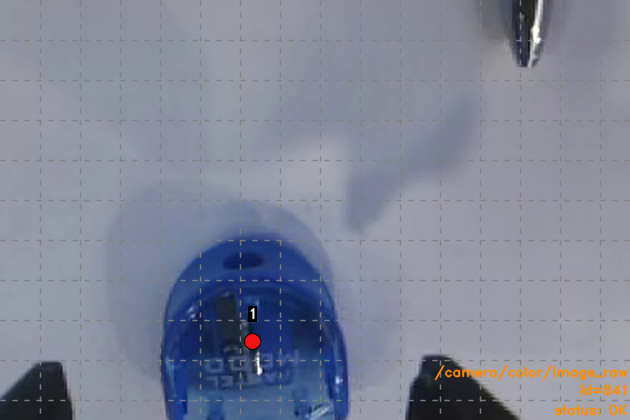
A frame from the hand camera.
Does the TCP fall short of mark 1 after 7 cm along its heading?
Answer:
No.
